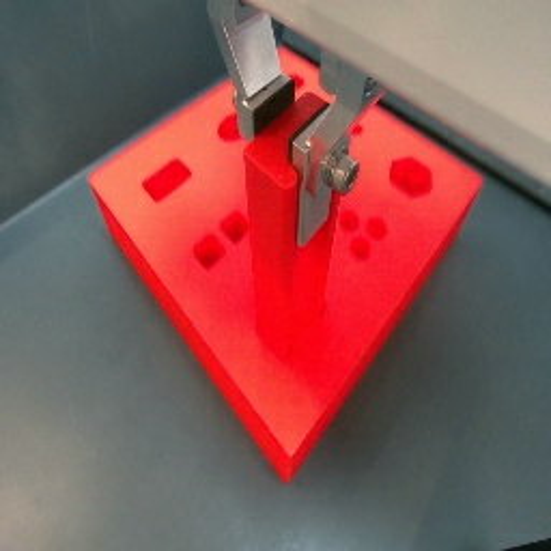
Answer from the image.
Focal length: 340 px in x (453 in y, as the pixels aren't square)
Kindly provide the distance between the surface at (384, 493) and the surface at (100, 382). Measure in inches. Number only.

8

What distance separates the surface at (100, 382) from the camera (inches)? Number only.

10

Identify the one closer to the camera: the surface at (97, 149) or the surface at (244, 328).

surface at (244, 328)

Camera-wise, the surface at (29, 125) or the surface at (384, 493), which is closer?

surface at (384, 493)

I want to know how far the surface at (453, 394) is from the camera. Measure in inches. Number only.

9

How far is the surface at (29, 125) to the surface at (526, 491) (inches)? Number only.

17

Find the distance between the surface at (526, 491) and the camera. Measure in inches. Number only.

8

